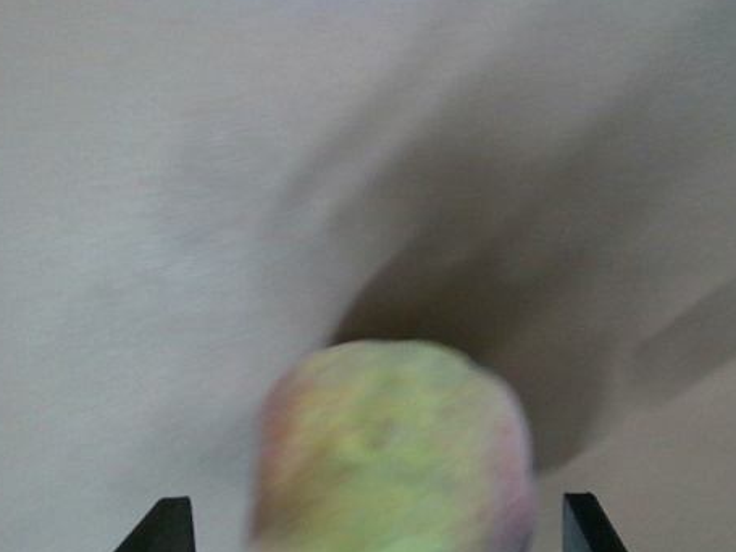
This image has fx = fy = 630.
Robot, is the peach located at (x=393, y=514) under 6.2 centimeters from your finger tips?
Yes

